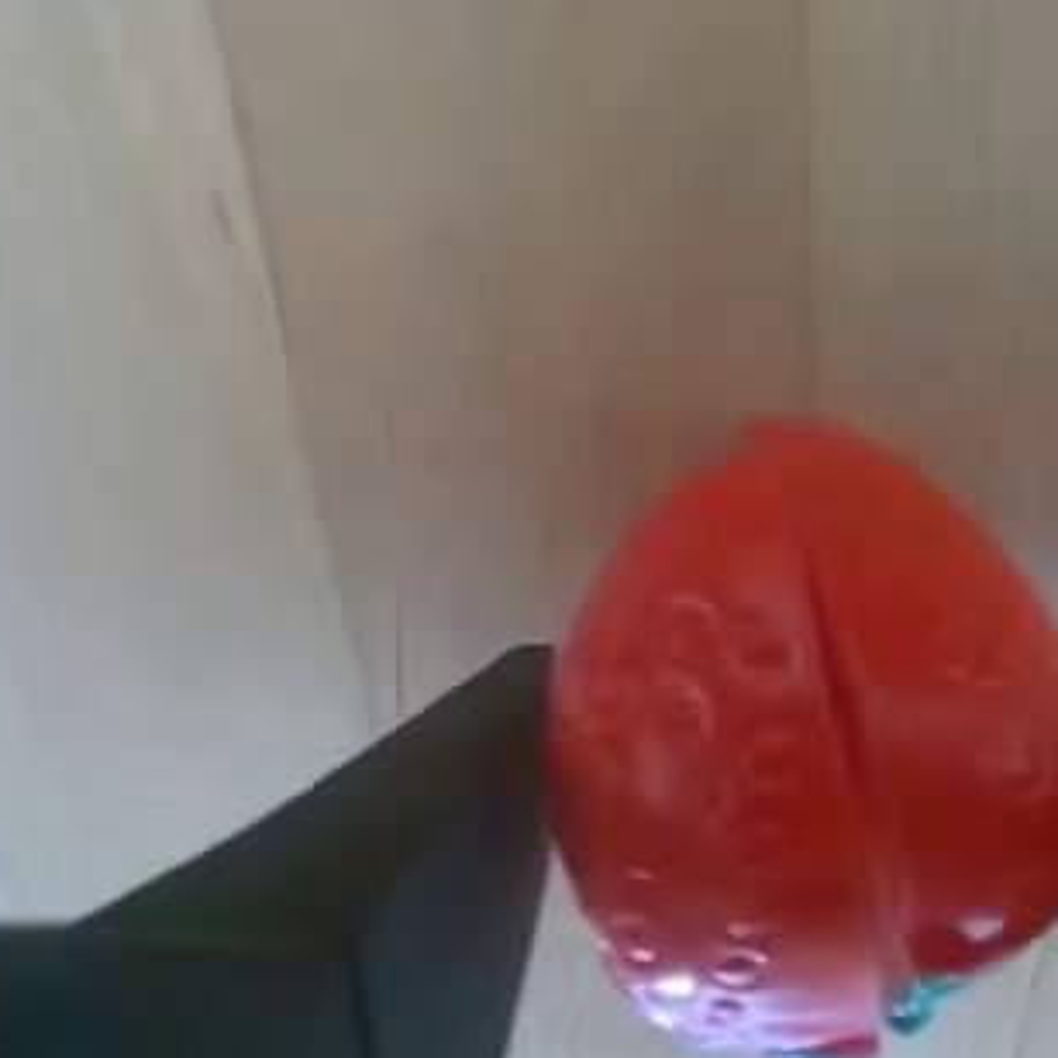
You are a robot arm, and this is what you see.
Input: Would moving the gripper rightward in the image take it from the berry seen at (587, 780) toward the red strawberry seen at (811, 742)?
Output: yes
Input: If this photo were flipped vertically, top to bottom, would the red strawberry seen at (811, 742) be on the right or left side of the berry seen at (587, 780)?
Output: right
